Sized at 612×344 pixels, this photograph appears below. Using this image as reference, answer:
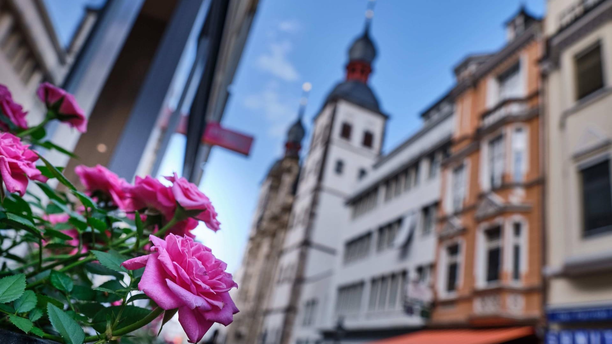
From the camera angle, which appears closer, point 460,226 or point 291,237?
point 460,226

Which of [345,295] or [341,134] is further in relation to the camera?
[341,134]

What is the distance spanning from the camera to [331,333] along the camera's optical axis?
69.2 feet

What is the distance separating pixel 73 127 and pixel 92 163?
3.76 feet

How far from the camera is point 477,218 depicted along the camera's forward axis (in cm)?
1227

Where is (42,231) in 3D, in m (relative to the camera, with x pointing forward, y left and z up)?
(0.98, 0.56, -0.13)

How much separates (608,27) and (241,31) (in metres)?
8.19

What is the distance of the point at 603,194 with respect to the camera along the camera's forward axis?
353 inches

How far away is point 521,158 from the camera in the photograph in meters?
11.8

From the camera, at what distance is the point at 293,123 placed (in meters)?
49.8

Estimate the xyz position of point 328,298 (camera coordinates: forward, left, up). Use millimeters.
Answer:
(22594, -1116, -6279)

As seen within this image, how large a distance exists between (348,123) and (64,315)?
107 feet

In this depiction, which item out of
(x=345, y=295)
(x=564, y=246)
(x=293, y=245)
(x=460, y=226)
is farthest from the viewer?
(x=293, y=245)

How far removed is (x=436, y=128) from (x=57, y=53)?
1661 centimetres

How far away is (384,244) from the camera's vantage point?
18.4 meters

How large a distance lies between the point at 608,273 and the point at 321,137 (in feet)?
86.3

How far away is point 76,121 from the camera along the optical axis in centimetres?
122

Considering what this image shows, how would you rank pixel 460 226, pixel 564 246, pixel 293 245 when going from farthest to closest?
pixel 293 245, pixel 460 226, pixel 564 246

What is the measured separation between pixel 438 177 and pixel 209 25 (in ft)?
43.8

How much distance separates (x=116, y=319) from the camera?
649mm

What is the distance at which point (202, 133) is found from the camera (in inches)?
212

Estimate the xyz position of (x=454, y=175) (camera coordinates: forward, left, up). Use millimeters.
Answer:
(14773, -4830, -129)

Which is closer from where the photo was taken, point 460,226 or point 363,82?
point 460,226
